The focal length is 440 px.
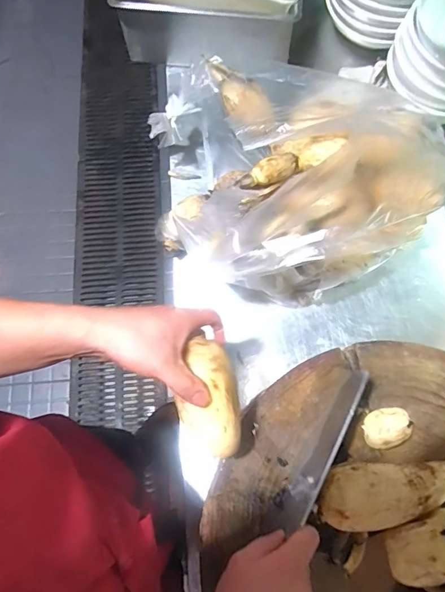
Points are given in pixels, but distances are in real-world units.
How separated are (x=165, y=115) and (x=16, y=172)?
118.8 cm

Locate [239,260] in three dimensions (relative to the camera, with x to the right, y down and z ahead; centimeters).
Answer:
(2.1, -4.3, 52.0)

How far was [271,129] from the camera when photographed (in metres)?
0.541

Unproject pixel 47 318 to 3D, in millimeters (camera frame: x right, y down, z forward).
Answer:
(-151, 19, 392)

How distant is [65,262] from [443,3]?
129.3 centimetres

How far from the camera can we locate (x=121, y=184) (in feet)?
5.242

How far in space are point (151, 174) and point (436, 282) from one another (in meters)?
1.187

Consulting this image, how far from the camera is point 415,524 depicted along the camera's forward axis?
0.464 metres

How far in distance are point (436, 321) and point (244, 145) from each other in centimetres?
39.1

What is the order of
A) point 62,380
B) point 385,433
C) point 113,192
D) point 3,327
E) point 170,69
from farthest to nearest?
point 113,192
point 62,380
point 170,69
point 385,433
point 3,327

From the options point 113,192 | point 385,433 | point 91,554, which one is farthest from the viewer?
point 113,192

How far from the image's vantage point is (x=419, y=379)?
543 mm

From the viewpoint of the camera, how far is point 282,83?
60.8 cm

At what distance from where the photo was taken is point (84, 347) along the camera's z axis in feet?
1.340

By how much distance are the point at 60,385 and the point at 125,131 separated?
0.930m

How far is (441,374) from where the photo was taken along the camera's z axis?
546mm

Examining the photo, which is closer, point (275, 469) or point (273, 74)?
point (275, 469)

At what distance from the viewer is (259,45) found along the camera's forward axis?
70.3cm

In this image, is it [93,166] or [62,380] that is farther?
[93,166]

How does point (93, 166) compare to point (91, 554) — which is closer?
point (91, 554)

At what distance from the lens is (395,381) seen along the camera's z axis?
0.543 m

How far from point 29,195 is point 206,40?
107.4cm

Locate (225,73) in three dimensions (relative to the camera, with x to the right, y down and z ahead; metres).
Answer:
(0.004, -0.315, 0.607)
